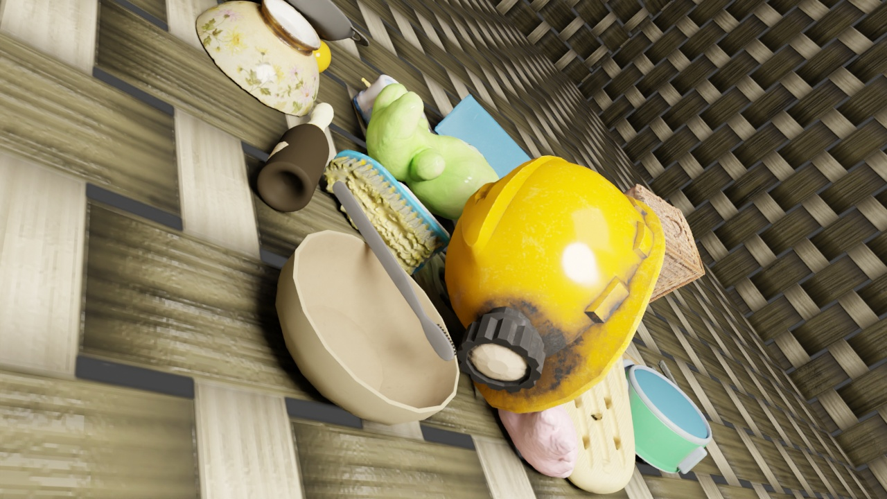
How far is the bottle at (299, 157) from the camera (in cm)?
58.7
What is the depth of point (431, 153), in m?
0.689
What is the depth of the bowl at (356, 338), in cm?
45.4
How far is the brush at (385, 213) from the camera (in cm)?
61.8
